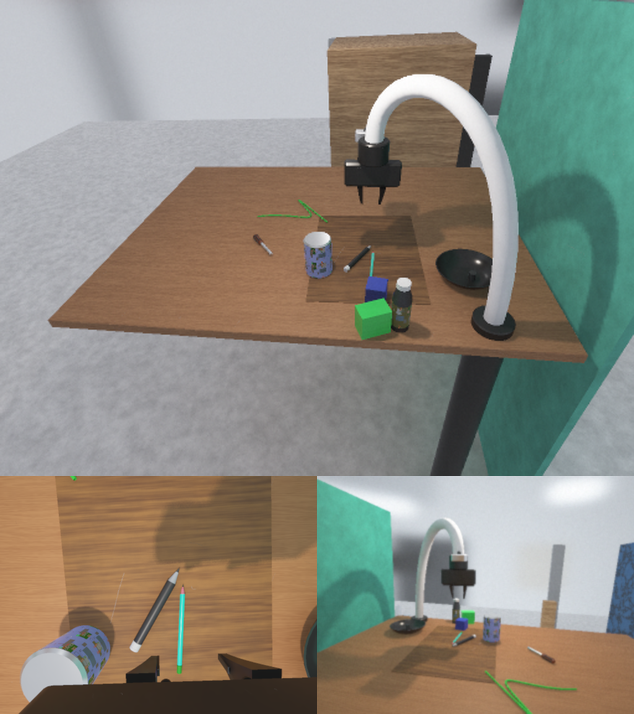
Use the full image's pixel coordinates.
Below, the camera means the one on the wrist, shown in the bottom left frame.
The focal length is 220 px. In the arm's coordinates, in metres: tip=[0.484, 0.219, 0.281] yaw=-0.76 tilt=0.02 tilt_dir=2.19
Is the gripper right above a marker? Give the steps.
Marker: pixel (154, 612)
Going straight down, the gripper lands at: (174, 611)
Gap right in the image ≈ -0.030 m
Gap up in the image ≈ 0.001 m
Image right, in the arm's axes = (cos(yaw), sin(yaw)) = (cos(-0.76), sin(-0.76)) = (0.725, -0.689)
Image up, in the arm's axes = (-sin(yaw), cos(yaw)) = (0.689, 0.725)
Move = gap right × image right + gap up × image up = -0.030 × (0.725, -0.689) + 0.001 × (0.689, 0.725) = (-0.021, 0.021) m
Goal = tip + move = (0.484, 0.219) + (-0.021, 0.021) = (0.463, 0.240) m
Length of the move = √((-0.021)² + 0.021²) = 0.030 m
Lined up (within 0.02 m)? 0.030 ≥ 0.02, so no
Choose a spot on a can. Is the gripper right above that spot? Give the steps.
Can: pixel (66, 661)
Going straight down, the gripper lands at: (174, 611)
Gap right in the image ≈ -0.120 m
Gap up in the image ≈ -0.031 m
Image right, in the arm's axes = (cos(yaw), sin(yaw)) = (cos(-0.76), sin(-0.76)) = (0.725, -0.689)
Image up, in the arm's axes = (-sin(yaw), cos(yaw)) = (0.689, 0.725)
Move = gap right × image right + gap up × image up = -0.120 × (0.725, -0.689) + (-0.031) × (0.689, 0.725) = (-0.108, 0.060) m
Goal = tip + move = (0.484, 0.219) + (-0.108, 0.060) = (0.376, 0.279) m
Length of the move = √((-0.108)² + 0.060²) = 0.124 m
Lined up (within 0.02 m)? 0.124 ≥ 0.02, so no
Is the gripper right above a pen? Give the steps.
Pen: pixel (181, 631)
Going straight down, the gripper lands at: (174, 611)
Gap right in the image ≈ 0.009 m
Gap up in the image ≈ -0.030 m
Image right, in the arm's axes = (cos(yaw), sin(yaw)) = (cos(-0.76), sin(-0.76)) = (0.725, -0.689)
Image up, in the arm's axes = (-sin(yaw), cos(yaw)) = (0.689, 0.725)
Move = gap right × image right + gap up × image up = 0.009 × (0.725, -0.689) + (-0.030) × (0.689, 0.725) = (-0.014, -0.028) m
Goal = tip + move = (0.484, 0.219) + (-0.014, -0.028) = (0.470, 0.191) m
Length of the move = √((-0.014)² + (-0.028)²) = 0.031 m
Lined up (within 0.02 m)? 0.031 ≥ 0.02, so no
